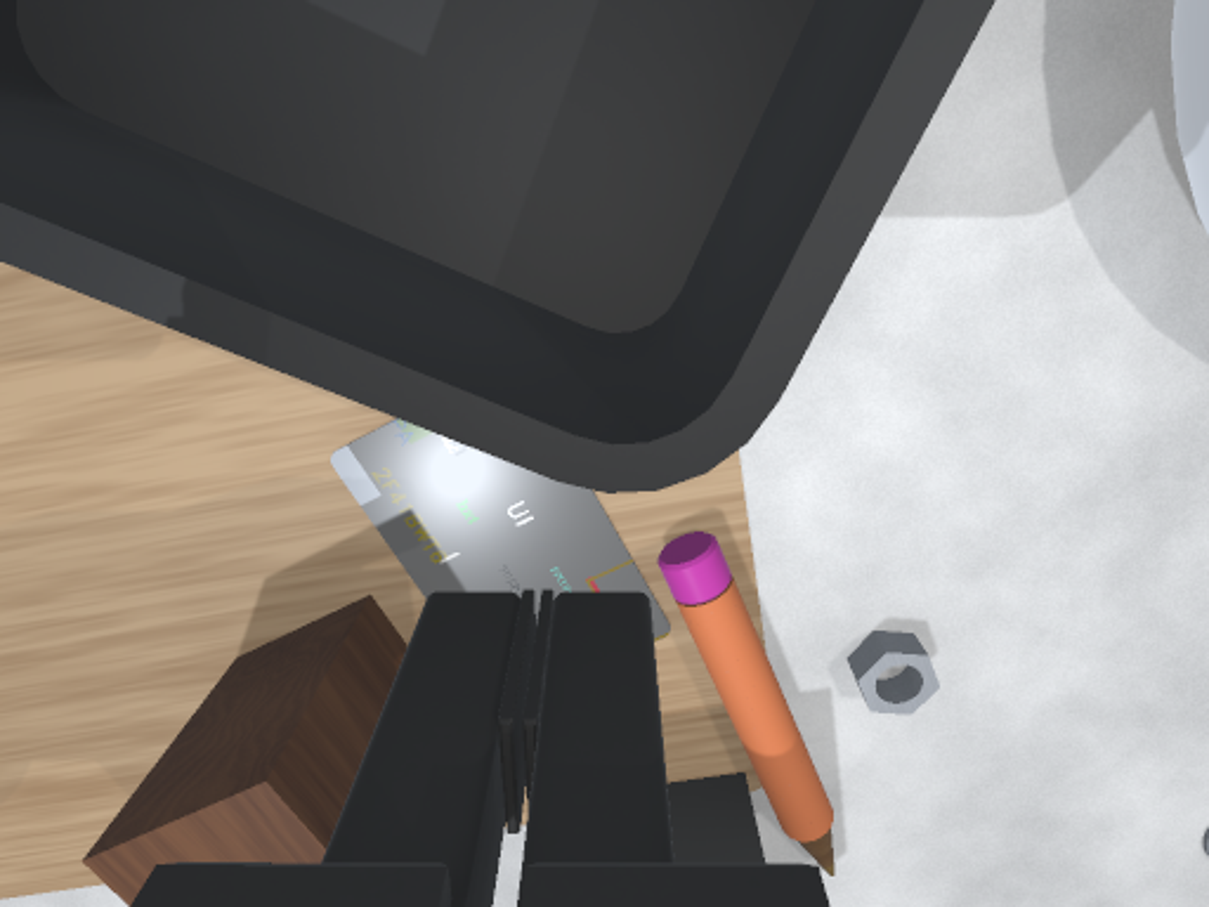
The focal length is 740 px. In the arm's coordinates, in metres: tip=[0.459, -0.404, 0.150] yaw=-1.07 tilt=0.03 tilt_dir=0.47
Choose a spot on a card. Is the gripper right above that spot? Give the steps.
Card: at (485, 520)
Spot straight below the gripper: (568, 444)
Error right in the picture ~ -0.021 m
Error up in the picture ~ -0.020 m
Picture right, in the arm's axes = (cos(yaw), sin(yaw)) = (cos(-1.07), sin(-1.07)) = (0.480, -0.877)
Picture up, in the arm's axes = (-sin(yaw), cos(yaw)) = (0.877, 0.480)
Move = error right * picture right + error up * picture up = -0.021 * (0.480, -0.877) + (-0.020) * (0.877, 0.480) = (-0.028, 0.009) m
Target = tip + move = (0.459, -0.404) + (-0.028, 0.009) = (0.431, -0.395) m
Distance to move = sqrt((-0.028)**2 + 0.009**2) = 0.029 m
Lined up (within 0.02 m)? 0.029 >= 0.02, so no
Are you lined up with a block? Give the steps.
Block: at (260, 754)
Spot straight below the gripper: (568, 444)
Error right in the picture ~ -0.059 m
Error up in the picture ~ -0.045 m
Picture right, in the arm's axes = (cos(yaw), sin(yaw)) = (cos(-1.07), sin(-1.07)) = (0.480, -0.877)
Picture up, in the arm's axes = (-sin(yaw), cos(yaw)) = (0.877, 0.480)
Move = error right * picture right + error up * picture up = -0.059 * (0.480, -0.877) + (-0.045) * (0.877, 0.480) = (-0.068, 0.030) m
Target = tip + move = (0.459, -0.404) + (-0.068, 0.030) = (0.391, -0.374) m
Distance to move = sqrt((-0.068)**2 + 0.030**2) = 0.074 m
Lined up (within 0.02 m)? 0.074 >= 0.02, so no
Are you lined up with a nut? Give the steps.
Nut: at (898, 686)
Spot straight below the gripper: (568, 444)
Error right in the picture ~ 0.090 m
Error up in the picture ~ -0.070 m
Picture right, in the arm's axes = (cos(yaw), sin(yaw)) = (cos(-1.07), sin(-1.07)) = (0.480, -0.877)
Picture up, in the arm's axes = (-sin(yaw), cos(yaw)) = (0.877, 0.480)
Move = error right * picture right + error up * picture up = 0.090 * (0.480, -0.877) + (-0.070) * (0.877, 0.480) = (-0.018, -0.113) m
Target = tip + move = (0.459, -0.404) + (-0.018, -0.113) = (0.441, -0.517) m
Distance to move = sqrt((-0.018)**2 + (-0.113)**2) = 0.114 m
Lined up (within 0.02 m)? 0.114 >= 0.02, so no
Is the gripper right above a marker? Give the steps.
Marker: at (749, 688)
Spot straight below the gripper: (568, 444)
Error right in the picture ~ 0.046 m
Error up in the picture ~ -0.060 m
Picture right, in the arm's axes = (cos(yaw), sin(yaw)) = (cos(-1.07), sin(-1.07)) = (0.480, -0.877)
Picture up, in the arm's axes = (-sin(yaw), cos(yaw)) = (0.877, 0.480)
Move = error right * picture right + error up * picture up = 0.046 * (0.480, -0.877) + (-0.060) * (0.877, 0.480) = (-0.031, -0.069) m
Target = tip + move = (0.459, -0.404) + (-0.031, -0.069) = (0.428, -0.473) m
Distance to move = sqrt((-0.031)**2 + (-0.069)**2) = 0.076 m
Lined up (within 0.02 m)? 0.076 >= 0.02, so no
